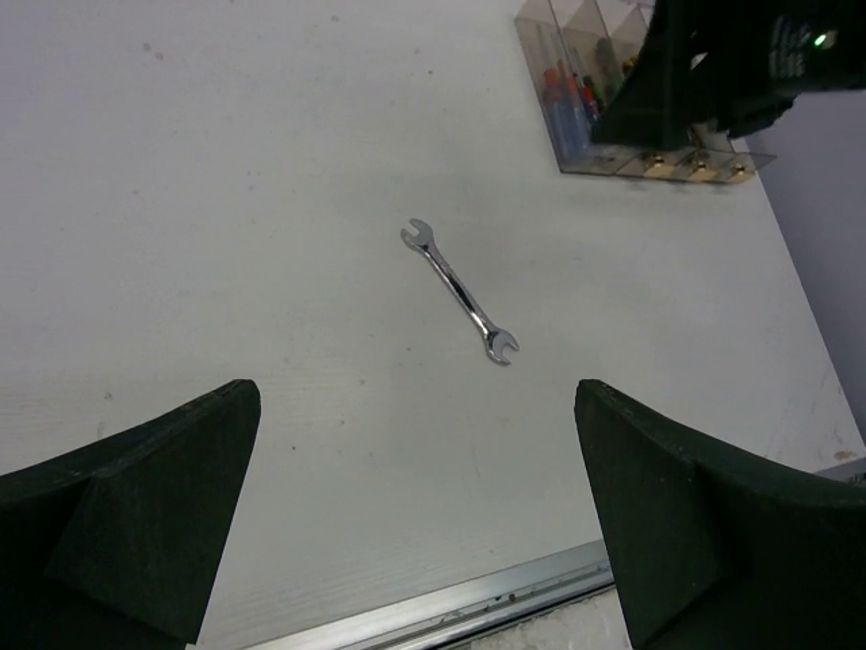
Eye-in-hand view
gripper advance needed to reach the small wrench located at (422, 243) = 28 centimetres
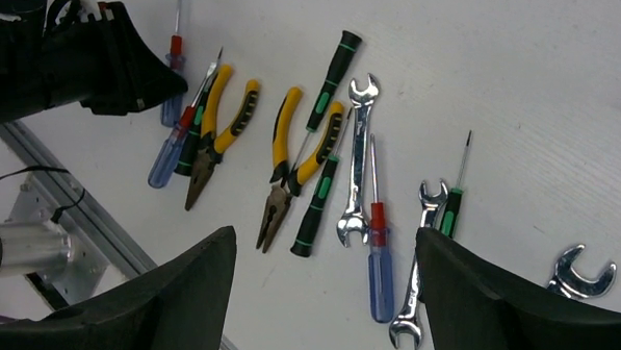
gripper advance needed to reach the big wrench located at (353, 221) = 13 centimetres
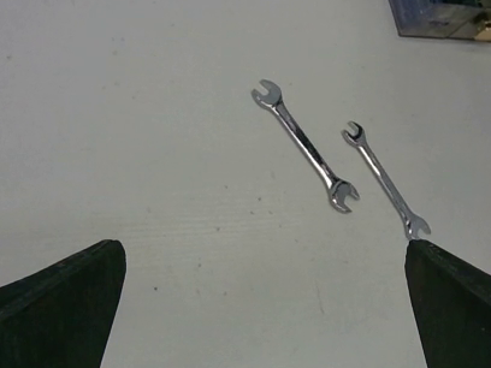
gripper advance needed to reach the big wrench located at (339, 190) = 21 centimetres
